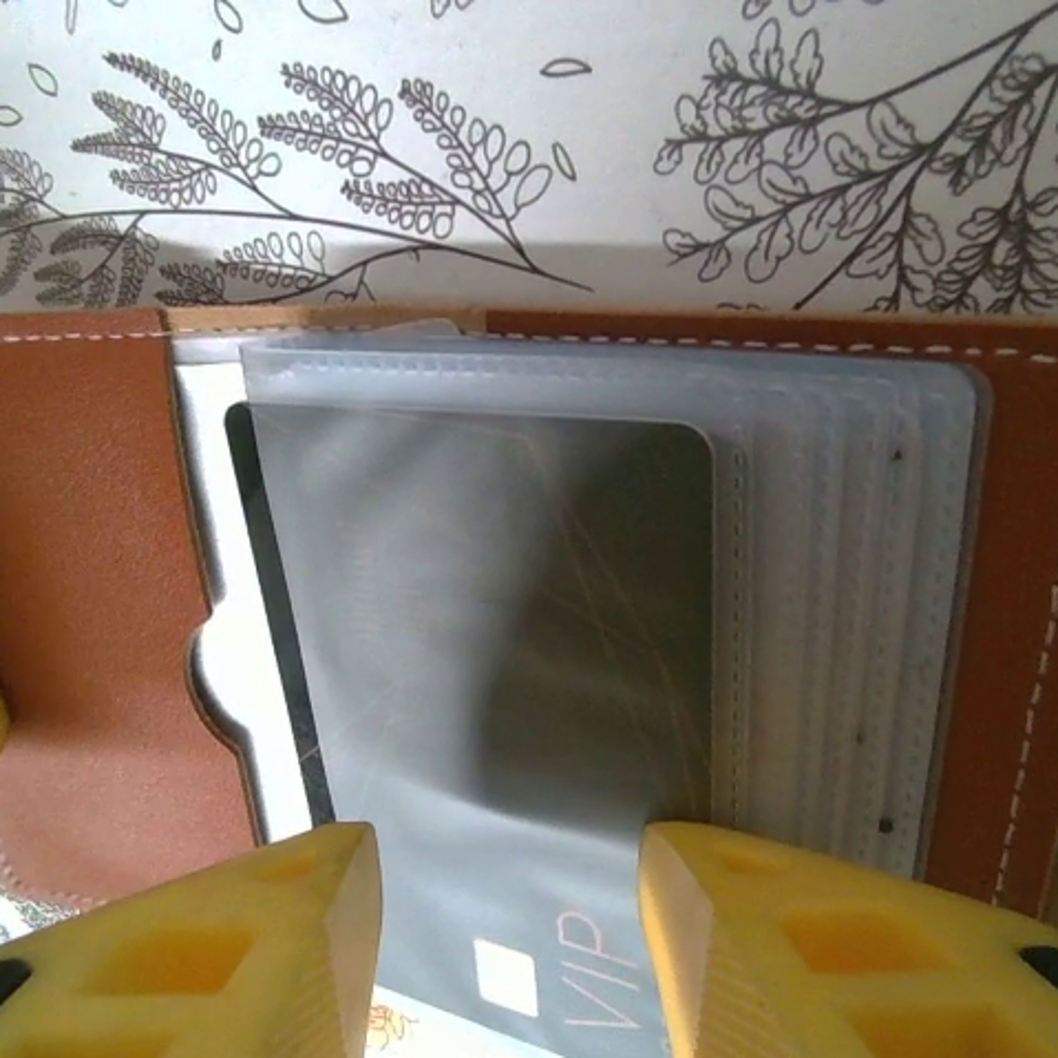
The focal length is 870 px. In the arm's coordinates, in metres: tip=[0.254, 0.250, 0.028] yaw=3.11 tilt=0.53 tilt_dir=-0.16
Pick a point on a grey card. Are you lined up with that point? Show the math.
Grey card: at (480, 641)
Where the gripper would land: (545, 827)
Gap right in the image ≈ -0.007 m
Gap up in the image ≈ 0.024 m
Image right, in the arm's axes = (cos(yaw), sin(yaw)) = (cos(3.11), sin(3.11)) = (-1.000, 0.032)
Image up, in the arm's axes = (-sin(yaw), cos(yaw)) = (-0.032, -1.000)
Move = gap right * image right + gap up * image up = -0.007 * (-1.000, 0.032) + 0.024 * (-0.032, -1.000) = (0.006, -0.024) m
New position = tip + move = (0.254, 0.250) + (0.006, -0.024) = (0.260, 0.226) m
Length of the move = sqrt(0.006^2 + (-0.024)^2) = 0.025 m
Lined up (within 0.02 m)? 0.025 >= 0.02, so no
